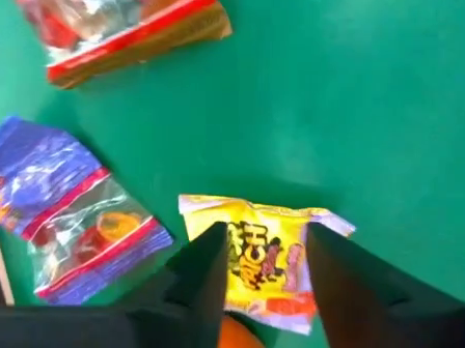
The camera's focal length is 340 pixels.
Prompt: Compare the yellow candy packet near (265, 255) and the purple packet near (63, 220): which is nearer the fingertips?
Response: yellow candy packet

